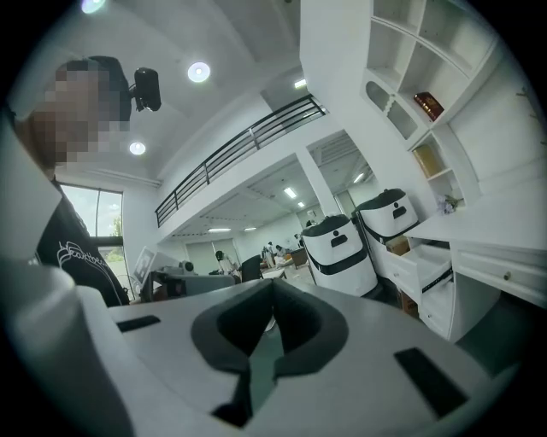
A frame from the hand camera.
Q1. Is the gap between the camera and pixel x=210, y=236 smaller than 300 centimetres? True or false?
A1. false

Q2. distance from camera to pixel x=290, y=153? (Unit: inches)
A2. It's 85.0 inches away.

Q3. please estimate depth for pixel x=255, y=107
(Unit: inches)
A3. Maybe 106.7 inches.

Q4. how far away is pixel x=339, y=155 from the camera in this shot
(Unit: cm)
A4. Close to 310.8 centimetres.

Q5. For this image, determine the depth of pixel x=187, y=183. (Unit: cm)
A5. 335.5 centimetres, roughly.

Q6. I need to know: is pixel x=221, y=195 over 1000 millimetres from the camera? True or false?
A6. true

